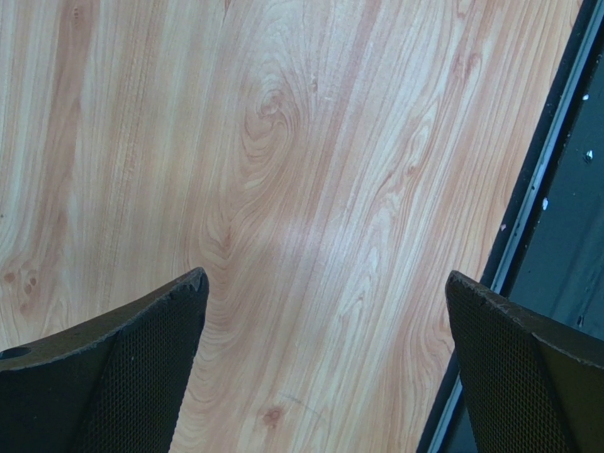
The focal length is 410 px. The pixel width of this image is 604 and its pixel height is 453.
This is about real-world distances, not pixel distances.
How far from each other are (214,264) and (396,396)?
6.35 inches

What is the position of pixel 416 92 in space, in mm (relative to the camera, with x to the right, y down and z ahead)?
(67, -79, 237)

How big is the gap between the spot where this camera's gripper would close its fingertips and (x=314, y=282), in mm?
109

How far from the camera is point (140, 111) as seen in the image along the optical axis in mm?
219

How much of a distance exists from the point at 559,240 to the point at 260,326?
214 millimetres

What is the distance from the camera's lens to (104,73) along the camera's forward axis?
213mm

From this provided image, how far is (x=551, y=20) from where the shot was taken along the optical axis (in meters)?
0.238

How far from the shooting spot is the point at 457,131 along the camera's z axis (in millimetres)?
247

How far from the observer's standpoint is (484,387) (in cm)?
10.9

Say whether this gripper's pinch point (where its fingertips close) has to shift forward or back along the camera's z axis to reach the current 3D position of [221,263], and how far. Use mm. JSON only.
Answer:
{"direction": "forward", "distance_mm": 97}

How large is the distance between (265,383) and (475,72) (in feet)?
0.776

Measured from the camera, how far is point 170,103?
0.723 feet

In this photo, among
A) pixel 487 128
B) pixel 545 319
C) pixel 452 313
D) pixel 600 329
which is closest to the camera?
pixel 545 319

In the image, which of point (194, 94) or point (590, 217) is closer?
point (194, 94)

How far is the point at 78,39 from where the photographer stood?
20.7cm

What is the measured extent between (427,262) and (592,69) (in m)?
0.163

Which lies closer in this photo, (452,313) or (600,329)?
(452,313)

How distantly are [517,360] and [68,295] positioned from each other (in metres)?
0.233

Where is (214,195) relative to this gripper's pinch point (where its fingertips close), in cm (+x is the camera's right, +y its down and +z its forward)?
(-5.8, -3.8, 8.6)

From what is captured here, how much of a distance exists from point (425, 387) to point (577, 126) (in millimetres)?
208

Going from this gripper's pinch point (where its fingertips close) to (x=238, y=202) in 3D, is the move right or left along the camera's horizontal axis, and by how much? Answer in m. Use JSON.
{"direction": "left", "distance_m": 0.045}

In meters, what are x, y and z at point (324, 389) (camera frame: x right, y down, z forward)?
(0.016, 0.112, 0.278)

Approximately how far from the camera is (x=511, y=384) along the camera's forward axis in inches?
3.63

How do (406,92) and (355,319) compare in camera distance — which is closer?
(406,92)

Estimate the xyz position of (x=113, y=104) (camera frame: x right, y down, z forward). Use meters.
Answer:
(-0.097, -0.063, 0.217)

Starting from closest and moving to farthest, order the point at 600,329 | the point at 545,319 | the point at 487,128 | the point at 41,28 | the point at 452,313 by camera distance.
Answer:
the point at 545,319
the point at 452,313
the point at 41,28
the point at 487,128
the point at 600,329

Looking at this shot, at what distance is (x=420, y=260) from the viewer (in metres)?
0.265
